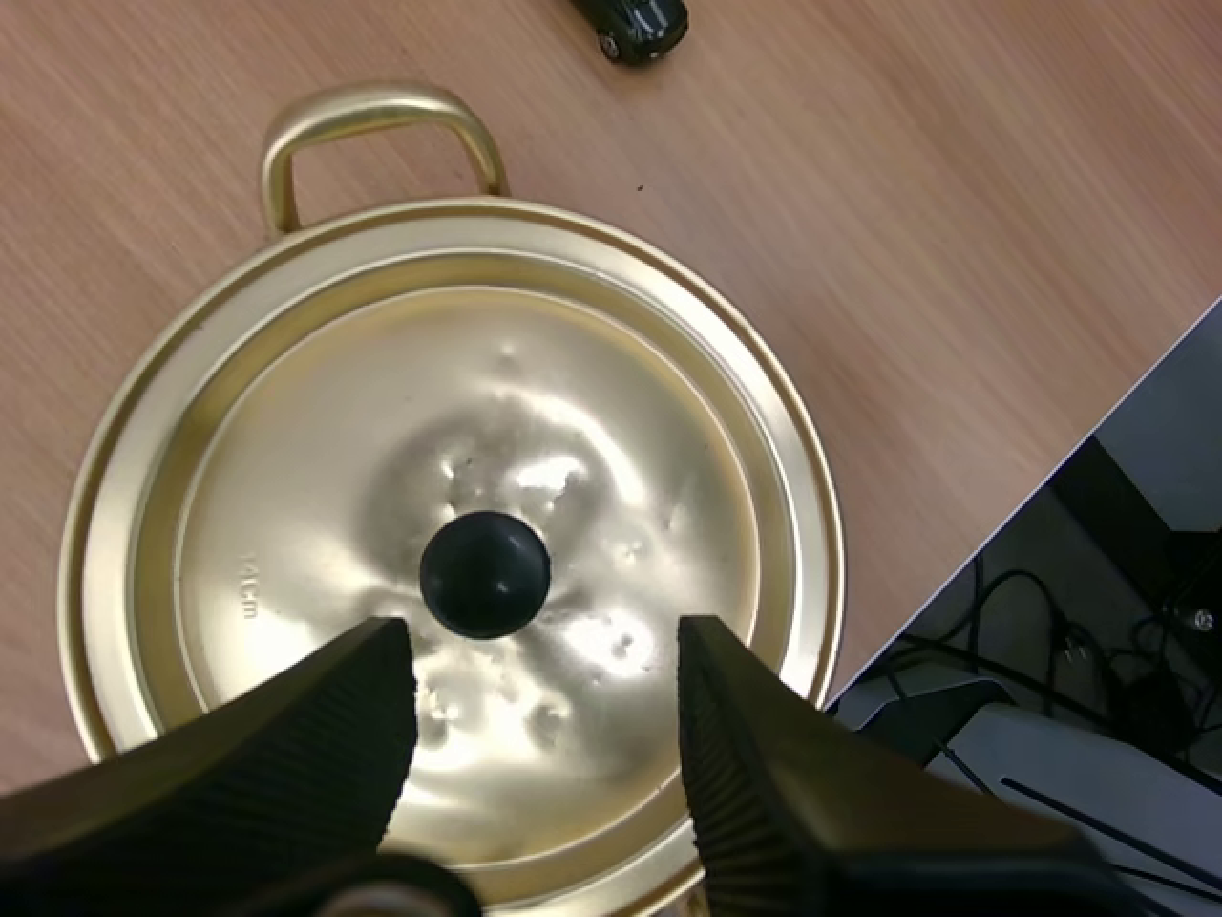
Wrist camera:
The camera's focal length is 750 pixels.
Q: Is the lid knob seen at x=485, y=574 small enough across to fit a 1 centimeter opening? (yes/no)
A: no
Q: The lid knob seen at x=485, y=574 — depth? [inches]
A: Roughly 6.1 inches.
